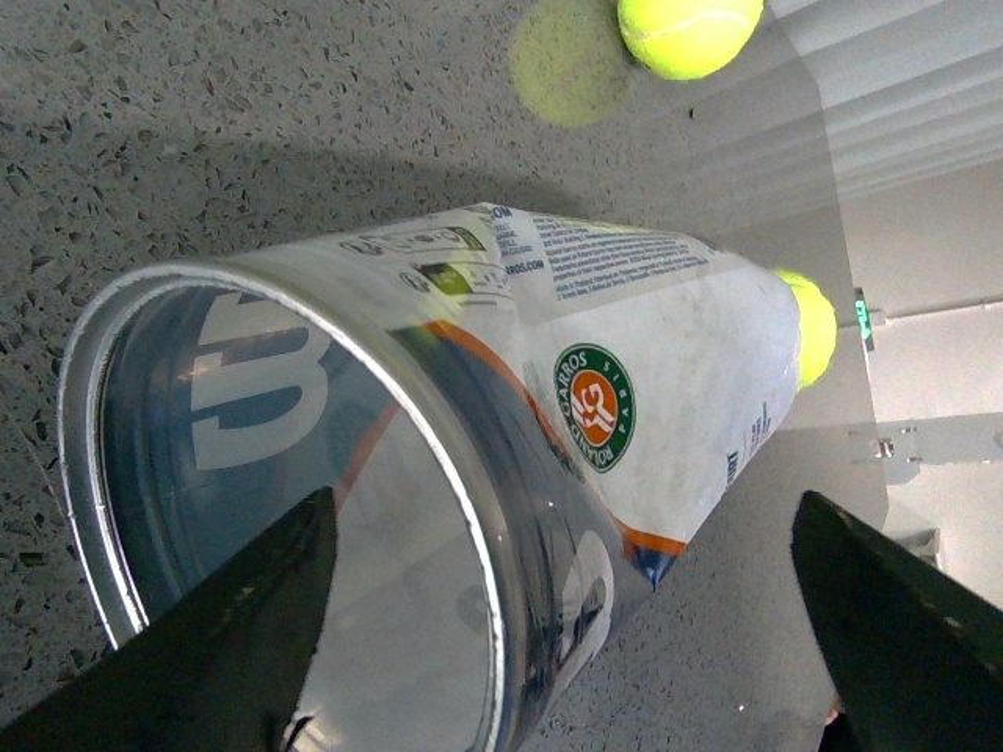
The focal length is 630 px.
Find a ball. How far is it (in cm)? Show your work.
Location: (684, 39)
Edges: (624, 39), (748, 39)
Span in the image = 748 − 624 = 124 px
True span ≈ 5.7 cm
Depth = focal length × true span ÷ span in the image = 630 × 5.7 ÷ 124 = 29.0 cm
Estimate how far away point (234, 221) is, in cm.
12.9
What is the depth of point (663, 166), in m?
0.358
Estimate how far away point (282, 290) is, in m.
0.075
